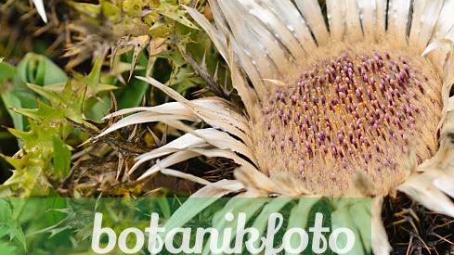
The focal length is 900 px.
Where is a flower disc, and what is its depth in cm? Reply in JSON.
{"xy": [350, 119], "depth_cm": 17.5}
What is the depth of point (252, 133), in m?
0.178
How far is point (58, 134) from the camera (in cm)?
17.2
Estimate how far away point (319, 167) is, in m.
0.171
